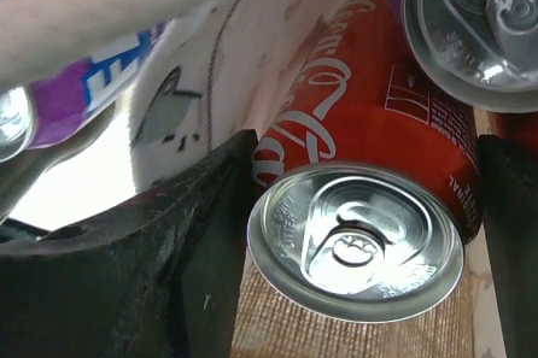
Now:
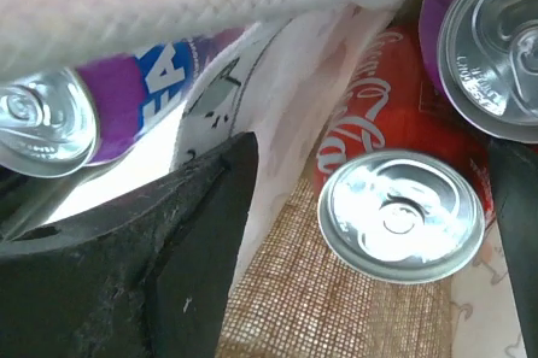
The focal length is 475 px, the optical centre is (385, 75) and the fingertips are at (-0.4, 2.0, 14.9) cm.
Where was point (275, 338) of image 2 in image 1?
[282, 338]
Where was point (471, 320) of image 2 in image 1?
[490, 288]
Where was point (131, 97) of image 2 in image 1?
[70, 74]
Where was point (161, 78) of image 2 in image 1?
[107, 47]
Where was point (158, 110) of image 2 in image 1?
[109, 82]
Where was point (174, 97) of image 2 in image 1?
[127, 68]
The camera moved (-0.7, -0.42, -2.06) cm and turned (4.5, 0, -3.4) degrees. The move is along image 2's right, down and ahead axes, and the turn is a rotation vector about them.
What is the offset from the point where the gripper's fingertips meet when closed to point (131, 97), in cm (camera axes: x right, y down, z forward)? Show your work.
Match in image 1: (70, 74)
Lens distortion: small
With the camera's turn undone = (70, 74) rotated by (-4.5, 0, 3.4) degrees = (69, 93)
Disparity in x = 69 - 131 = -62 px
Pixels from centre = 69 - 385 = -316 px
Depth = (focal length * move right - pixels from centre * move ahead) / disparity = (475 * (-0.7) - (-316) * (-2.06)) / (-62) = (-332.5 - 650.96) / (-62) = -983.46 / (-62) = 15.9 cm
Right of the camera = (x - centre x) * depth / focal length = (131 - 385) * 15.9 / 475 = -8.5 cm
Down from the camera = (y - centre y) * depth / focal length = (97 - 75) * 15.9 / 475 = 0.7 cm
Offset = (right, down, depth) - fingertips = (-8.5, 0.7, 15.9) - (-0.4, 2.0, 14.9) = (-8.1, -1.3, 1.0) cm
Would closing now pinch that exact spot? no
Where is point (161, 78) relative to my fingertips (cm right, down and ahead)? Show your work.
Match in image 1: (107, 47)
Lens distortion: small
With the camera's turn undone = (107, 47) rotated by (-4.5, 0, 3.4) degrees = (109, 68)
Disparity in x = 109 - 161 = -52 px
Pixels from centre = 109 - 385 = -276 px
Depth = (focal length * move right - pixels from centre * move ahead) / disparity = (475 * (-0.7) - (-276) * (-2.06)) / (-52) = (-332.5 - 568.56) / (-52) = -901.06 / (-52) = 17.3 cm
Right of the camera = (x - centre x) * depth / focal length = (161 - 385) * 17.3 / 475 = -8.2 cm
Down from the camera = (y - centre y) * depth / focal length = (78 - 75) * 17.3 / 475 = 0.1 cm
Offset = (right, down, depth) - fingertips = (-8.2, 0.1, 17.3) - (-0.4, 2.0, 14.9) = (-7.8, -1.9, 2.4) cm
Would closing now pinch that exact spot? no
